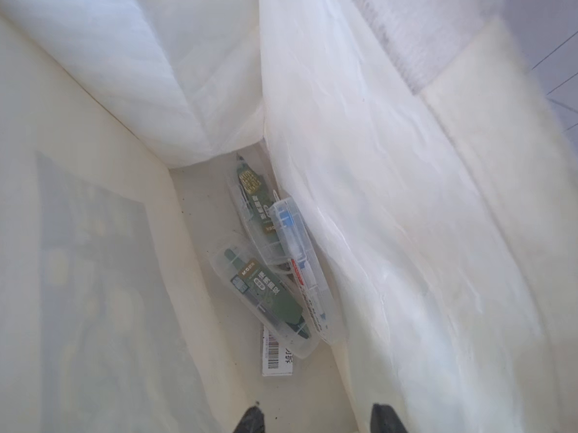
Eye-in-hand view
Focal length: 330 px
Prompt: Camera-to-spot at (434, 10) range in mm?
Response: 97mm.

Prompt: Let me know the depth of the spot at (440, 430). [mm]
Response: 168mm.

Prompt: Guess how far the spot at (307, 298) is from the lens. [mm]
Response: 306mm.

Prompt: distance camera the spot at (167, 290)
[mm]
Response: 293mm.

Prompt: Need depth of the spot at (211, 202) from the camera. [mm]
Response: 364mm.

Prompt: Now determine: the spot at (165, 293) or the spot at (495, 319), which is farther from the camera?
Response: The spot at (165, 293).

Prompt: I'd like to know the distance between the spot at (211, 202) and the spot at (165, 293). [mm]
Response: 109mm.

